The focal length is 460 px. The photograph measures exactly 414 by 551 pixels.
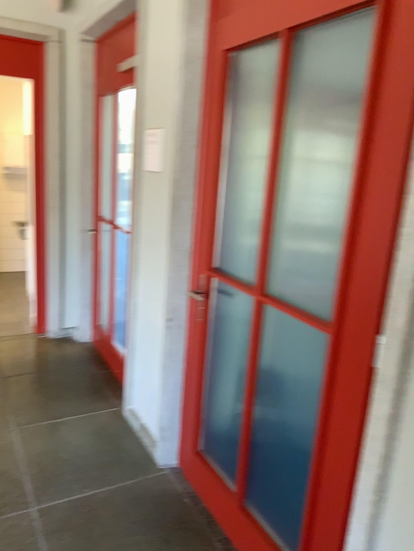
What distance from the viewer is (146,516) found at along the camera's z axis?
2.02 m

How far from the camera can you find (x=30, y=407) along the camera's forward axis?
2.83 meters

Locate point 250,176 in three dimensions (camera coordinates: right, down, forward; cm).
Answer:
(20, -43, 211)

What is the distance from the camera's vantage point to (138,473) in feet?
7.54

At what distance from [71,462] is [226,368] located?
93 centimetres

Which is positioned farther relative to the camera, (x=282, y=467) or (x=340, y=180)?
(x=282, y=467)

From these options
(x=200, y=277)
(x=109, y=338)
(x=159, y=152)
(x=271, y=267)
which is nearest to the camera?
(x=271, y=267)

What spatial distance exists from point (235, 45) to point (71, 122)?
7.41ft

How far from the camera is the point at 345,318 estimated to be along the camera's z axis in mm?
1289

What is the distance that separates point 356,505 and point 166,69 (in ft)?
6.49

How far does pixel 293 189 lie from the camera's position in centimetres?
154

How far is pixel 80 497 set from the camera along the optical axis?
2.11 meters

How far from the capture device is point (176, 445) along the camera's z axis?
2.33 m

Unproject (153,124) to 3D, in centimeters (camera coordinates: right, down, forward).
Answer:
(-28, -75, 238)

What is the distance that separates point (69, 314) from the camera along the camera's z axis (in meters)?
4.07

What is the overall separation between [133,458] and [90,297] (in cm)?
161

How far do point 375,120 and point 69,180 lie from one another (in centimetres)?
306

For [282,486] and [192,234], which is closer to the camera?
[282,486]

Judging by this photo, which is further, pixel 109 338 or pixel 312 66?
pixel 109 338

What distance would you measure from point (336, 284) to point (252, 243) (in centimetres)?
83

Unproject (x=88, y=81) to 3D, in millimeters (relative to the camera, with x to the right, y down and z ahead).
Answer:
(-908, -1449, 3529)

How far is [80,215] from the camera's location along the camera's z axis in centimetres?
384

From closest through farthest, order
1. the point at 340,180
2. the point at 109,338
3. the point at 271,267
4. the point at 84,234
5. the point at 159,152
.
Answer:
the point at 340,180 < the point at 271,267 < the point at 159,152 < the point at 109,338 < the point at 84,234
